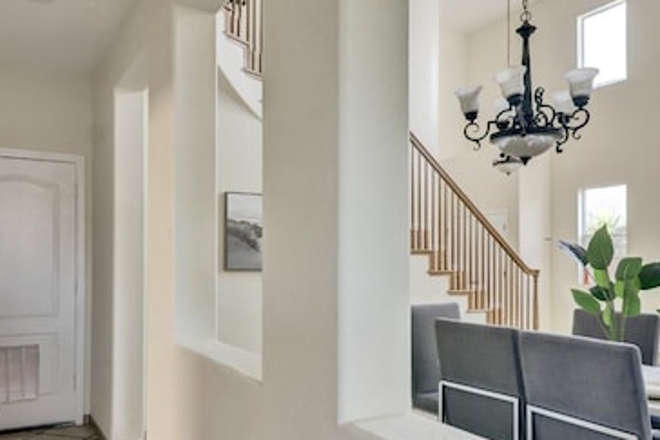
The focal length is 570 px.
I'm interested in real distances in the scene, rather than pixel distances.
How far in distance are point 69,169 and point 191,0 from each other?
2.37 meters

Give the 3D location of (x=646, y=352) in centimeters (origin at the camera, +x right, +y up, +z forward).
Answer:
(173, -74, 316)

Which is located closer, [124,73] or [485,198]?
[124,73]

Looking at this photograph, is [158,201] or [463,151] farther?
[463,151]

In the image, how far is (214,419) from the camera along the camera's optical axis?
75.4 inches

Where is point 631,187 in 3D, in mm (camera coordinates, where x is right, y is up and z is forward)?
(3744, 382, 7330)

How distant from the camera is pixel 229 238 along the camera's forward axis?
4.22 m

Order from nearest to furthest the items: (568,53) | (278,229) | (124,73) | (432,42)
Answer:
1. (278,229)
2. (124,73)
3. (432,42)
4. (568,53)

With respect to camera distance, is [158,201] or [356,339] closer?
[356,339]

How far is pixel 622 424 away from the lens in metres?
1.81

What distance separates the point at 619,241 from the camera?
7474 mm

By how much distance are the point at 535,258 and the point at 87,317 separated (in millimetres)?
6023

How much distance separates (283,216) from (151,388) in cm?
159

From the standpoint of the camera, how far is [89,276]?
4.31 metres

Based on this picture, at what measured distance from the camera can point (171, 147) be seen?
2.46 meters

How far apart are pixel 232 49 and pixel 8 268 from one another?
7.37 ft

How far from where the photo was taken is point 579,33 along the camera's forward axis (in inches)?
314

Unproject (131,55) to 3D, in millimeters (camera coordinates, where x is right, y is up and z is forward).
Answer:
(-1121, 917, 3254)

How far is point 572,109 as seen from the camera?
12.9ft

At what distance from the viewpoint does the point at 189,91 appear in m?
2.43

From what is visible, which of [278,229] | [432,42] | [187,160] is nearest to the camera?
[278,229]

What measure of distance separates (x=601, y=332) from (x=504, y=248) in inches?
83.4

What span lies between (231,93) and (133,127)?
785mm
